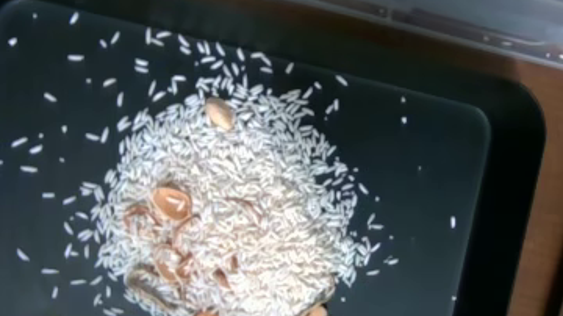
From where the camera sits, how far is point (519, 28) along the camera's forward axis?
24.0cm

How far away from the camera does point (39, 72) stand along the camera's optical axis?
0.26m

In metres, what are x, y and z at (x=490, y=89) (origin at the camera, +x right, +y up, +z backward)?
(0.104, 0.034, -0.241)

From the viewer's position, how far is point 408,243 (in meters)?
0.26

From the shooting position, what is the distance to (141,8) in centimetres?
25.1

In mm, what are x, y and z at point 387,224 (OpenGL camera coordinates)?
(56, -35, -264)

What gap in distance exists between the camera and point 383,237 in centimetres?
26.4

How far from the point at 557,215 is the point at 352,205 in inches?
4.70

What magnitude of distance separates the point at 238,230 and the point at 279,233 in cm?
2.0

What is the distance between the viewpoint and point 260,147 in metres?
0.26

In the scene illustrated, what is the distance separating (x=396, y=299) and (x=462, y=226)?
0.175 ft

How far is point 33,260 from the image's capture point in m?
0.26

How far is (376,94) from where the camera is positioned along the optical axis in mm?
262

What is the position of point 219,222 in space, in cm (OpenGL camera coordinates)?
(-2.9, -3.2, -25.8)

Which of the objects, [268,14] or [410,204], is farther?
[410,204]

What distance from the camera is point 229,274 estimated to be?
259 mm

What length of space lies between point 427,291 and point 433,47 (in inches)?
5.15

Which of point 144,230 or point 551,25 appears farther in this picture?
point 144,230

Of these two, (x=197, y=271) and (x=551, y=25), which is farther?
(x=197, y=271)

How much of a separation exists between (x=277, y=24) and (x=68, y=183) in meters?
0.12

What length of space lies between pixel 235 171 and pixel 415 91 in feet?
0.33
